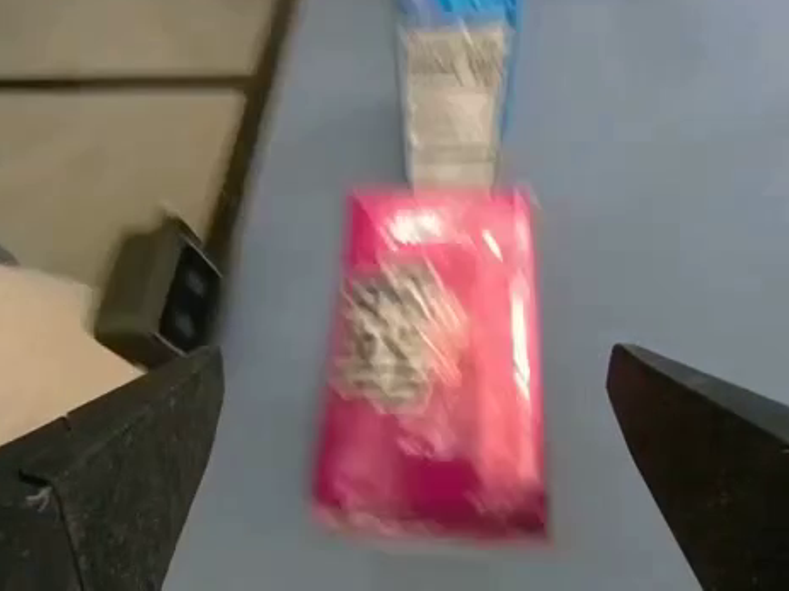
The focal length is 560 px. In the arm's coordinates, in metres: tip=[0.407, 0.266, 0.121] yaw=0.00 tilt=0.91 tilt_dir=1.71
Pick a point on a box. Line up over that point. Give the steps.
Box: at (435, 361)
Where the gripper would land: (427, 381)
Gap right in the picture ≈ 0.002 m
Gap up in the picture ≈ 0.002 m
Picture right, in the arm's axes = (cos(yaw), sin(yaw)) = (cos(0.00), sin(0.00)) = (1.000, 0.000)
Picture up, in the arm's axes = (-sin(yaw), cos(yaw)) = (0.000, 1.000)
Move = gap right × picture right + gap up × picture up = 0.002 × (1.000, 0.000) + 0.002 × (0.000, 1.000) = (0.002, 0.002) m
Goal = tip + move = (0.407, 0.266) + (0.002, 0.002) = (0.409, 0.268) m
Length of the move = √(0.002² + 0.002²) = 0.003 m
Lined up already (within 0.02 m)? 0.003 < 0.02, so yes
